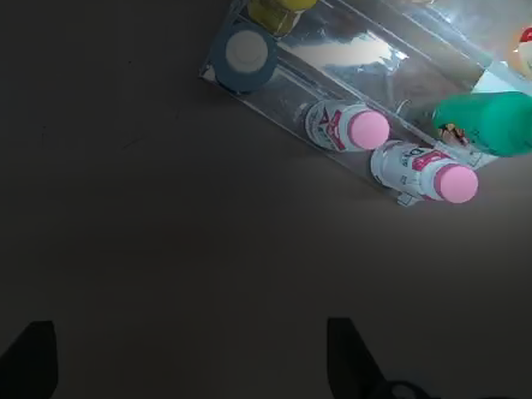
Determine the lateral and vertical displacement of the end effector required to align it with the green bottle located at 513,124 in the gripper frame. 27.7 cm to the right and 5.5 cm up
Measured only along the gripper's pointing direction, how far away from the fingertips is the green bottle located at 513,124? Approximately 28.0 cm
